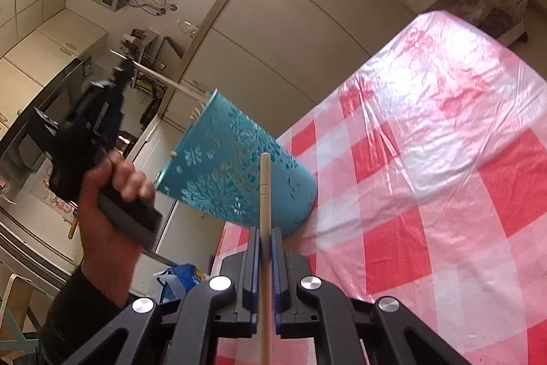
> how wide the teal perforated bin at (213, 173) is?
10.6 cm
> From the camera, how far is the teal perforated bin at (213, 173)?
23.0 cm
